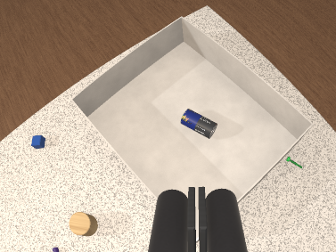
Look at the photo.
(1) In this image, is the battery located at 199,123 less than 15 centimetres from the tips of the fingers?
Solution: nope
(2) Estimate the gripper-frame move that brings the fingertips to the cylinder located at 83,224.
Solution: 15.4 centimetres left; 19.1 centimetres down; 21.4 centimetres forward
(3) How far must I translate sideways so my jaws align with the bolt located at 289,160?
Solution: 14.4 centimetres right
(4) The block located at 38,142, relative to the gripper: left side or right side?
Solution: left
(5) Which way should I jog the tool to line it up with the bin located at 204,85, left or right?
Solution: right
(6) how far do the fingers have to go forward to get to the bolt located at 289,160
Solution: approx. 29.5 centimetres
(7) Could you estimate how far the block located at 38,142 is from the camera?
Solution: approx. 43.9 centimetres
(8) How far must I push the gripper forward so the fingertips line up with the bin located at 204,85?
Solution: approx. 39.2 centimetres
